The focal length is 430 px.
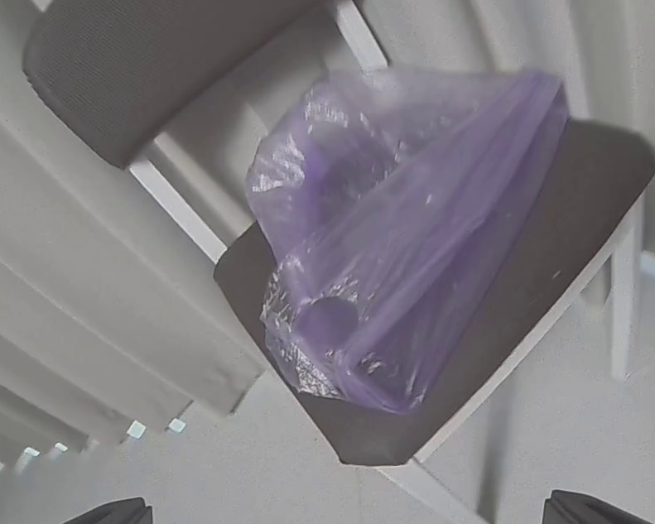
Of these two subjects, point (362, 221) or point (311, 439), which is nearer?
point (362, 221)

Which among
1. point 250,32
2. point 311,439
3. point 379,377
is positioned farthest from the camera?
point 311,439

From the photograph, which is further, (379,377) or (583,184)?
(583,184)

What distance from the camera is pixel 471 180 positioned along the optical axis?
0.327 meters

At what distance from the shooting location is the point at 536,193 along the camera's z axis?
0.352 metres

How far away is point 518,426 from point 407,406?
476 mm

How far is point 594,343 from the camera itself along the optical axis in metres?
0.667

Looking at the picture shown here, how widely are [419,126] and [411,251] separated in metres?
0.167

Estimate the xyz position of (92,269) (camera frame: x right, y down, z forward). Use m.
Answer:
(-0.387, 0.008, 0.652)

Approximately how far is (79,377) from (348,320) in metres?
0.803

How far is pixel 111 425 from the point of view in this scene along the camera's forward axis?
1016 millimetres

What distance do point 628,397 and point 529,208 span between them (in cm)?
46.1

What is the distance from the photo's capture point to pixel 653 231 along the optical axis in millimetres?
635

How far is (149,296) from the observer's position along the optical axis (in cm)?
72.3

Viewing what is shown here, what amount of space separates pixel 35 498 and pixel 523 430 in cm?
140.9

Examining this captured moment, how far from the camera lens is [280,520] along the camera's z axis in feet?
2.341

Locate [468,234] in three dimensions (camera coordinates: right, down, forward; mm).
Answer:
(100, -20, 294)

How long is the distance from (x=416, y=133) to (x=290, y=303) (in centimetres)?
20.7

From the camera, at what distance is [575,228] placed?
12.52 inches

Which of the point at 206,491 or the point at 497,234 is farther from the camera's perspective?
the point at 206,491

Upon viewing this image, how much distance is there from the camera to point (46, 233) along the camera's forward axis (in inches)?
23.15

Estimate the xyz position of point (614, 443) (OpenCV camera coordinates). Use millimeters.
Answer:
(440, 273, 540)

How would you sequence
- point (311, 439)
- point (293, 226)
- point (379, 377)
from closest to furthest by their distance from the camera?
point (379, 377), point (293, 226), point (311, 439)
